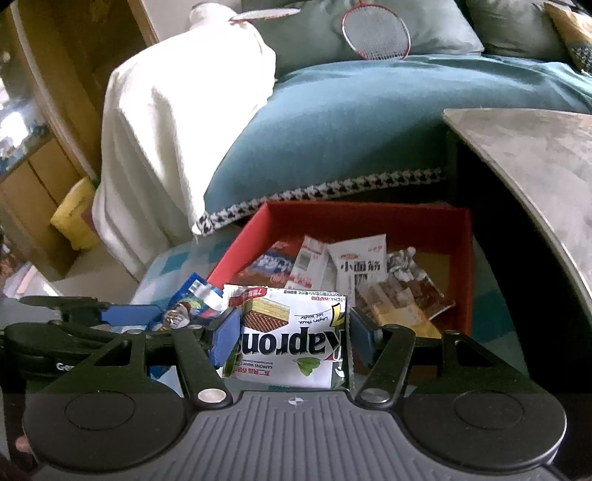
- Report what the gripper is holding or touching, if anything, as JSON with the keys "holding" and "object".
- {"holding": true, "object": "white snack packet with dark lettering"}
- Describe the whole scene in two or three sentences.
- A black gripper with blue fingertips holds a white snack packet upside down in front of a red box containing several other packets. Behind the box is a sofa with a teal cover, a white blanket draped over its arm and a racket lying near the cushions. A grey-topped table stands on the right.
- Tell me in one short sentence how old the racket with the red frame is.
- I can't tell the racket's age from this photo.
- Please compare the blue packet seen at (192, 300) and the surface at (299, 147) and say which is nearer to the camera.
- The blue packet seen at (192, 300).
